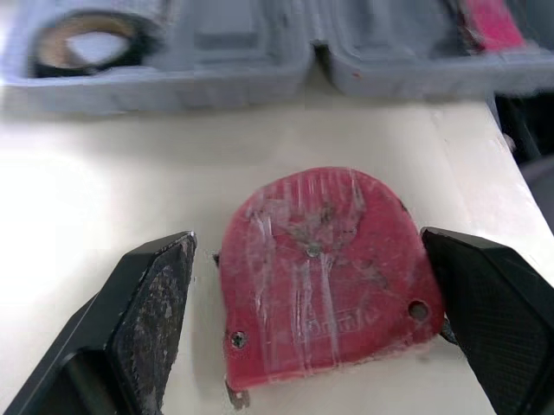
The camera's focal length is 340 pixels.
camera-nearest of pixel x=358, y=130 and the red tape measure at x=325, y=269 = red tape measure at x=325, y=269
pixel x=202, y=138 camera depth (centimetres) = 12.6
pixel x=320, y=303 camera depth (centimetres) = 8.3
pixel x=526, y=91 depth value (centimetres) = 13.6
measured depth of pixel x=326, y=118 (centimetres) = 13.3
